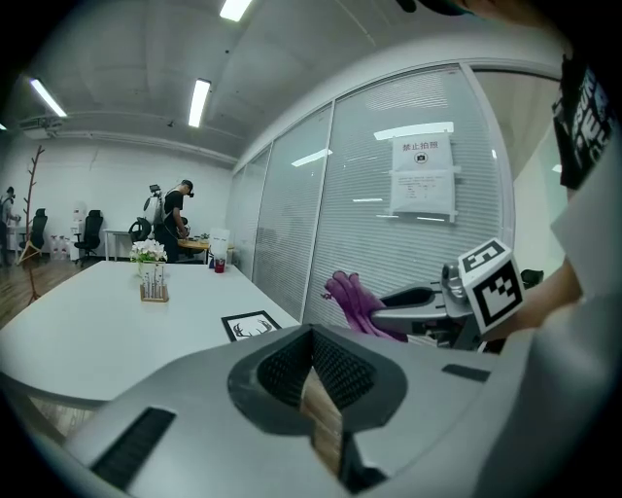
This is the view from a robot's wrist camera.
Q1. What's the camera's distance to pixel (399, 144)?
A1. about 2.2 feet

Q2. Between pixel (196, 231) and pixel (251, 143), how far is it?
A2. about 8.1 feet

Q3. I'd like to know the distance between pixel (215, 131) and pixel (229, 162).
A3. about 2.9 feet

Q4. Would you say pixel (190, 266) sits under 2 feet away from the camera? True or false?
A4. false

